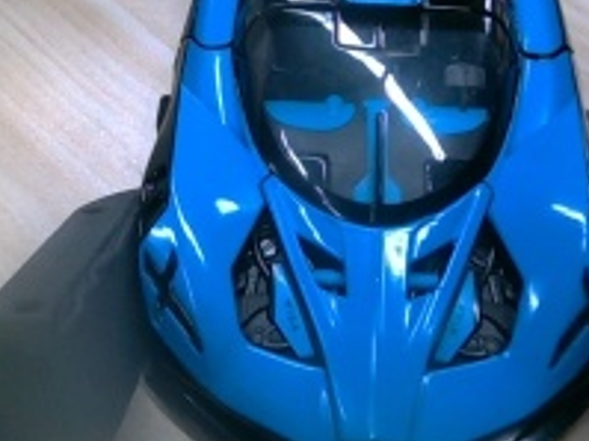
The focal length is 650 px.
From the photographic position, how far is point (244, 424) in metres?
0.085

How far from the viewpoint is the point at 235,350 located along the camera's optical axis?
81mm

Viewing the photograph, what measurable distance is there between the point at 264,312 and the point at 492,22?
0.048 metres

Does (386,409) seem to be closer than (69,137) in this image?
Yes

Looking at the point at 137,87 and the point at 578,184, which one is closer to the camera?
the point at 578,184

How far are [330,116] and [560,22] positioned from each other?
0.124ft

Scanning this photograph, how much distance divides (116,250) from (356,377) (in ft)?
0.109

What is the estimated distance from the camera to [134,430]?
0.323 feet

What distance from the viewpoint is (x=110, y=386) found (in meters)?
0.075

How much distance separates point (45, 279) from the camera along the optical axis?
66 mm

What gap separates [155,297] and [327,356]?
0.89 inches

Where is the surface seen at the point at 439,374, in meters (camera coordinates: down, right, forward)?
(0.019, 0.018, 0.081)

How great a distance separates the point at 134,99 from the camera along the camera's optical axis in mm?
128

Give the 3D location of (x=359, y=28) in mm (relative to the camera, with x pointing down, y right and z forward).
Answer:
(-25, 8, 82)

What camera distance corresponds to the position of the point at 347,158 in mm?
80

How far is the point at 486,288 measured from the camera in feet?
0.250

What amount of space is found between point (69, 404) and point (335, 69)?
50 mm

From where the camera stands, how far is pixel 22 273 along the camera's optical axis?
0.067 metres

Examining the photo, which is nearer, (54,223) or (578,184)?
(578,184)

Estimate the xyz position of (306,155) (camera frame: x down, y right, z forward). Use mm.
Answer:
(-8, 2, 81)

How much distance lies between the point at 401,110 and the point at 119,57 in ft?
0.247
